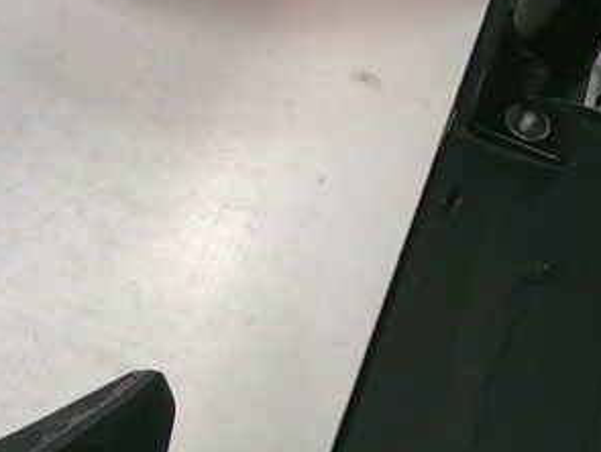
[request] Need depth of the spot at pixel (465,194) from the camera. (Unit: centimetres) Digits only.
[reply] 47.9
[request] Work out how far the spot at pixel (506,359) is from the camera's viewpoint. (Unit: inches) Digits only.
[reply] 16.6
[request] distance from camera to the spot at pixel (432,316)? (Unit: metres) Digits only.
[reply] 0.431
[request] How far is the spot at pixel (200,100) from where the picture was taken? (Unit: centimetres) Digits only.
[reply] 49.0
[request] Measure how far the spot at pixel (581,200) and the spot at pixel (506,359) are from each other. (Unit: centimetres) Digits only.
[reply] 12.8
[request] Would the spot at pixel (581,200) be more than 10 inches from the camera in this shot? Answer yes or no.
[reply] Yes.
